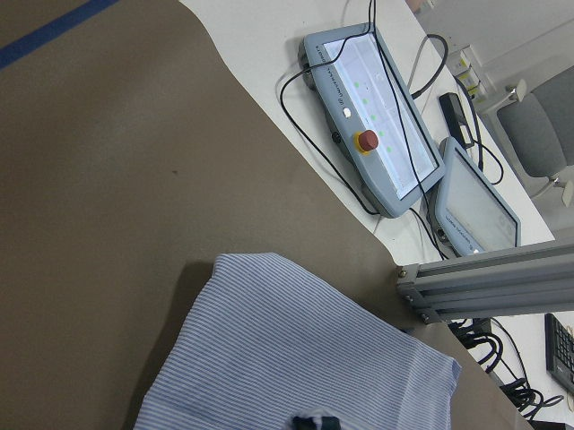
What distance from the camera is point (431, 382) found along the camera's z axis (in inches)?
16.85

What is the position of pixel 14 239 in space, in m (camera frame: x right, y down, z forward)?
(-0.151, 0.012, 0.230)

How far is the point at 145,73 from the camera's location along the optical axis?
31.2cm

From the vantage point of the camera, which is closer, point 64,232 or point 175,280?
point 64,232

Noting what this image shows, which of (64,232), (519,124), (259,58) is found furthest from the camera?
(519,124)

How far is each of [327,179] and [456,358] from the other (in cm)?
28.2

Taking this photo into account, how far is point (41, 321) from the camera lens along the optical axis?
0.23 metres

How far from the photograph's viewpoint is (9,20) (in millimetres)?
257

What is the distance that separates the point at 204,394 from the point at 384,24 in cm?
78.5

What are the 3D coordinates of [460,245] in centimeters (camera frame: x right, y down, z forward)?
(30.5, 4.9, 73.5)

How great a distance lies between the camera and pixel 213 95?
0.35m

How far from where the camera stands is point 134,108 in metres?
0.30

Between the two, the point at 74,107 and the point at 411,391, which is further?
the point at 411,391

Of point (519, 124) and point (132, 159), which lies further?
point (519, 124)

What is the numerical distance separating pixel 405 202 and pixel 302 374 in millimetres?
389

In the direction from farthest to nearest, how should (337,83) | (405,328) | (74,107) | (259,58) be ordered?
(337,83)
(259,58)
(405,328)
(74,107)

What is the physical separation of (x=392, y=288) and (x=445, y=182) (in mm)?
384

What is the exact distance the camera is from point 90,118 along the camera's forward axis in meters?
0.28

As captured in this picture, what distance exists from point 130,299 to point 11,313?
0.06 meters

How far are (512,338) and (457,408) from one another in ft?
1.51

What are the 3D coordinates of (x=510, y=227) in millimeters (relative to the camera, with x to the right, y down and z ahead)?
(488, 21, 912)

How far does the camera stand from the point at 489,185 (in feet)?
2.90

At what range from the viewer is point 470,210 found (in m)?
0.80
